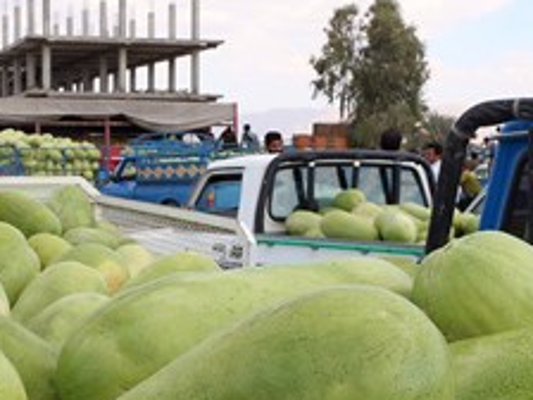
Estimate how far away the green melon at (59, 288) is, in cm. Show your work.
Edge pixels: (11, 312), (103, 277)
Real size: about 27.8 cm
Apparent size = sqrt((103 - 11)^2 + (312 - 277)^2) = 98 px
Focal length: about 1170 px
Depth = focal length * real size / apparent size = 1170 * 27.8 / 98 = 331.9 cm
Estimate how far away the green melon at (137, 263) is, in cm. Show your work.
Edge pixels: (123, 244), (135, 281)
Real size: about 15.8 cm
Apparent size = sqrt((135 - 123)^2 + (281 - 244)^2) = 39 px
Depth = focal length * real size / apparent size = 1170 * 15.8 / 39 = 474.0 cm
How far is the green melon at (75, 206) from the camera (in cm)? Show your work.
Edge pixels: (49, 205), (95, 205)
Real size: about 24.2 cm
Apparent size = 95 - 49 = 46 px
Depth = focal length * real size / apparent size = 1170 * 24.2 / 46 = 615.5 cm
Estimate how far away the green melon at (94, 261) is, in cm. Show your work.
Edge pixels: (70, 246), (126, 282)
Real size: about 23.4 cm
Apparent size = sqrt((126 - 70)^2 + (282 - 246)^2) = 67 px
Depth = focal length * real size / apparent size = 1170 * 23.4 / 67 = 408.6 cm
